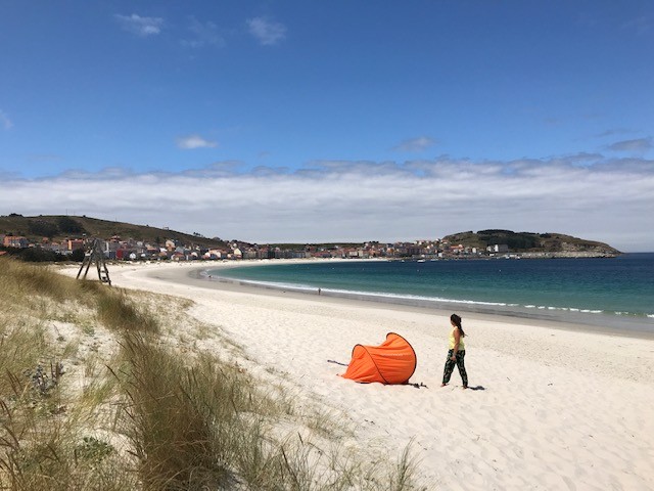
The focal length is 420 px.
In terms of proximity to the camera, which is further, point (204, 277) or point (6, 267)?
point (204, 277)

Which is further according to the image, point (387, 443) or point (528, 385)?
point (528, 385)

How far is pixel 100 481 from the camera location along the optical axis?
2453mm

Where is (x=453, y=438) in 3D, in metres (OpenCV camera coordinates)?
(1.76, 2.68, 5.85)

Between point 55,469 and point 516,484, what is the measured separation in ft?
15.3

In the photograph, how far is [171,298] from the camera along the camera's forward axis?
19.3 m

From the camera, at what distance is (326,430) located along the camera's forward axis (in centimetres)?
474

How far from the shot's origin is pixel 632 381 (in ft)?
34.3

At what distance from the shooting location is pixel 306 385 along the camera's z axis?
25.3 feet

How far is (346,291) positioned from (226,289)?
11333 millimetres

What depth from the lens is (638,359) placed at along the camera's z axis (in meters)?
13.1

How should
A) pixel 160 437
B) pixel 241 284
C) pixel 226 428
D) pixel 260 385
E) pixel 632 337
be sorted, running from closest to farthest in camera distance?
pixel 160 437
pixel 226 428
pixel 260 385
pixel 632 337
pixel 241 284

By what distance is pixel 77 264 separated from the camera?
6056 cm

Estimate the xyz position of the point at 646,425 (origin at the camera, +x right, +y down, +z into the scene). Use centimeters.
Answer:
(560, 315, 737)

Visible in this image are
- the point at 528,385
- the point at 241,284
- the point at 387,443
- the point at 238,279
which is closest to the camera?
the point at 387,443

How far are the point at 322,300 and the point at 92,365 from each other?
2627cm

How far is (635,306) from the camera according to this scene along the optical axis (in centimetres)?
2895

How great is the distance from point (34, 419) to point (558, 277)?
71.8 metres

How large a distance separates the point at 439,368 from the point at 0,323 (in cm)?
894

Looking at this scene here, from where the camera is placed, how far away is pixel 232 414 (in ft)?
12.7

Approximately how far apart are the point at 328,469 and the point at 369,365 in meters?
5.16

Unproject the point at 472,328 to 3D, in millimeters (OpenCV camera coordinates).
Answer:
(6291, 3598, 18156)
